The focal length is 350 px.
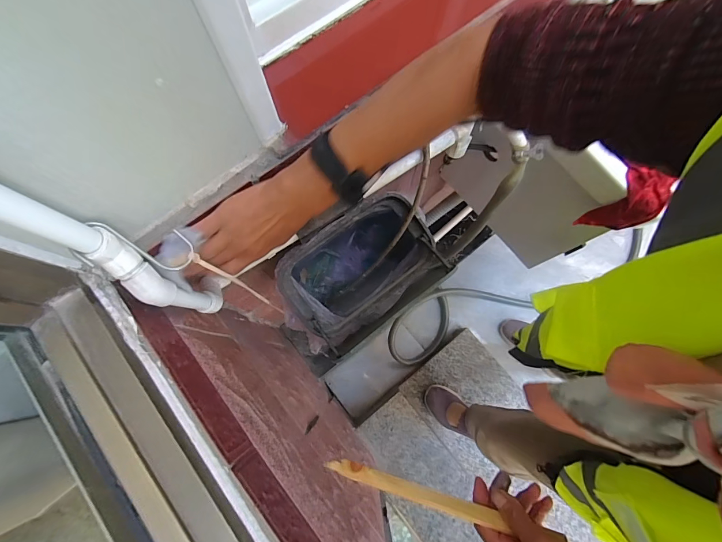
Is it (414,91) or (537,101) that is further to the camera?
(414,91)

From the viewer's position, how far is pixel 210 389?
0.368m

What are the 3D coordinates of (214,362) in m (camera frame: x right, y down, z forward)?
(-0.177, 0.110, 0.417)

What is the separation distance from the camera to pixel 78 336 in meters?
0.297

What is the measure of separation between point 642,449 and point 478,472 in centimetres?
95.9

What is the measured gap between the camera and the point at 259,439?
38.5 centimetres

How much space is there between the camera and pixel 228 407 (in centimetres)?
37.8

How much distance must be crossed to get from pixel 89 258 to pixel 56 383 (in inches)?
3.99

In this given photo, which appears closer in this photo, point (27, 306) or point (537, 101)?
point (537, 101)

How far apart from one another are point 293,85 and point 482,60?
27.6 centimetres

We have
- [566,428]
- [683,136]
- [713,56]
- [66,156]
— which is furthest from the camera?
[566,428]

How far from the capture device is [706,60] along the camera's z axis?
16.8 cm

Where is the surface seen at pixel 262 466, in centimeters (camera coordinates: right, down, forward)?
(-10.0, 19.9, 35.1)

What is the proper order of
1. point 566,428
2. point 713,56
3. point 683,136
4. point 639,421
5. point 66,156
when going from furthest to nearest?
point 566,428 > point 66,156 > point 639,421 > point 683,136 > point 713,56

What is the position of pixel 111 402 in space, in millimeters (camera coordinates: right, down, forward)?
(-203, 107, 281)

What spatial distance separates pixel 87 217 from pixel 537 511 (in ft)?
1.769

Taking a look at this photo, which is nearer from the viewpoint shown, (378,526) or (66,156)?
(66,156)

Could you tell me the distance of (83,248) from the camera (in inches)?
10.74

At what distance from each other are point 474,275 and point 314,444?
2.839ft

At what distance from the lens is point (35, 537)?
94.0 centimetres

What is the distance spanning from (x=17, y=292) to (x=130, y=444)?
0.479ft

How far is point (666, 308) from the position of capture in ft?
0.702

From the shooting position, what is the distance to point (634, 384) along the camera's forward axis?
204 millimetres
